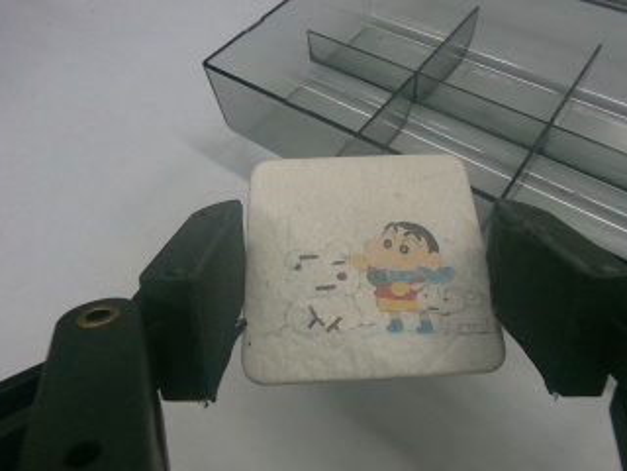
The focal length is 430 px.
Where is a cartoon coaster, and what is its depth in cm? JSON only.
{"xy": [367, 289], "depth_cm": 8.7}
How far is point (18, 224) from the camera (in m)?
0.184
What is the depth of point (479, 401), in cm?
13.4
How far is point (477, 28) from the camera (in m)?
0.233
